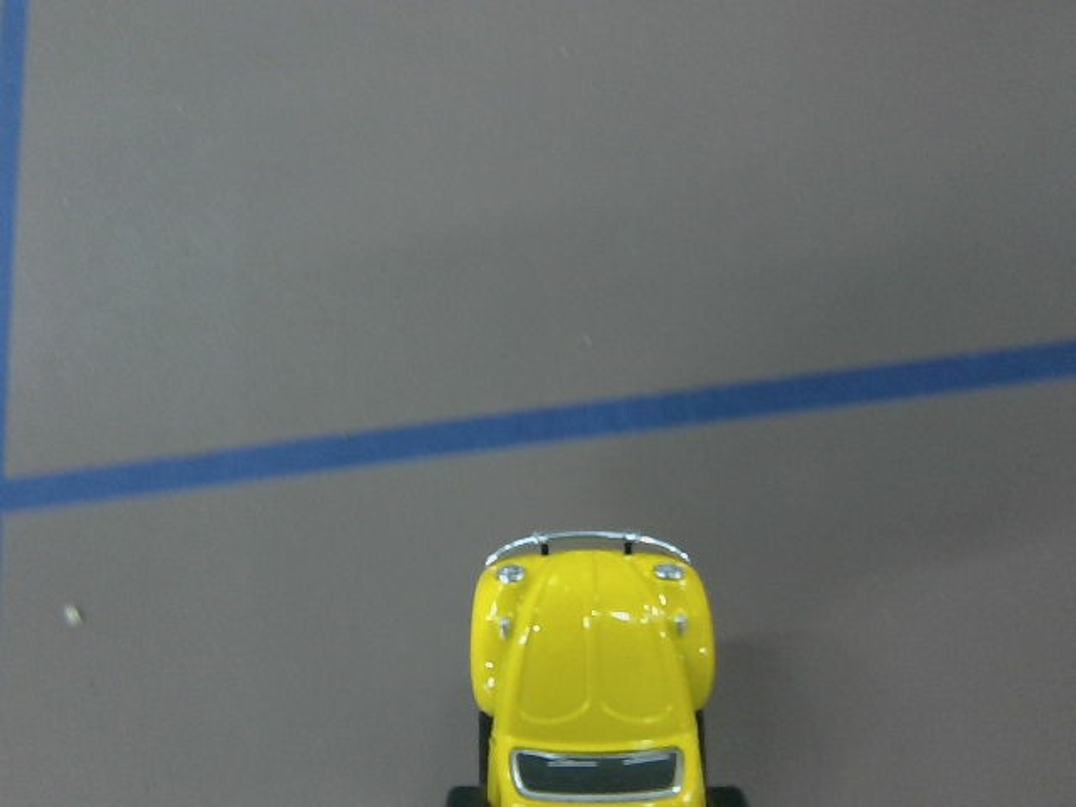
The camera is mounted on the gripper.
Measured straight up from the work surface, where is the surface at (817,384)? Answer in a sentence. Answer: The surface at (817,384) is 0.00 m above the work surface.
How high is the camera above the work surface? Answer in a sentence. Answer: The camera is 0.21 m above the work surface.
